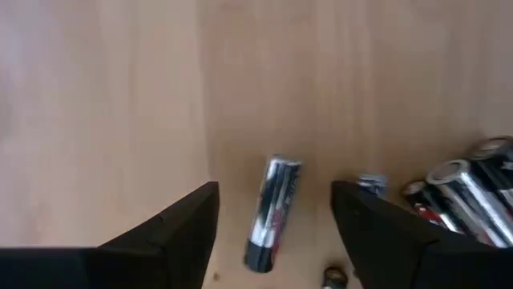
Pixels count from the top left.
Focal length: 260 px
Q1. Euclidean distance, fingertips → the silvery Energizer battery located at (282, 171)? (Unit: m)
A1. 0.012

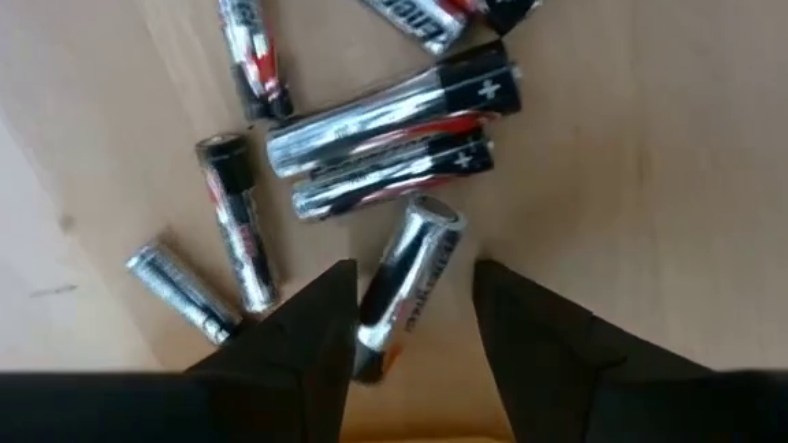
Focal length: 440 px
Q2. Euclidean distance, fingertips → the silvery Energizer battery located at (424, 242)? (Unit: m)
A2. 0.020

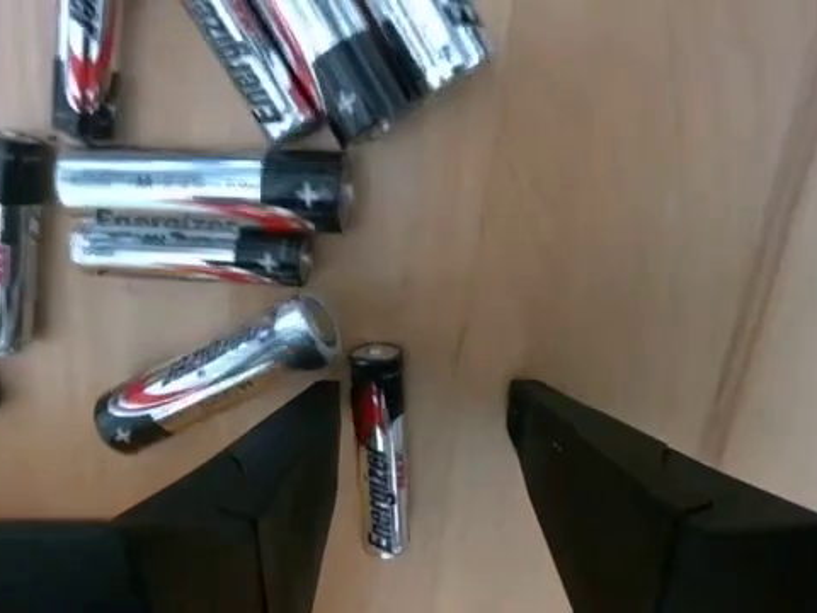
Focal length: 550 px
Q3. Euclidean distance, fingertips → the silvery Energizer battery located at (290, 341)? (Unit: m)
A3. 0.034

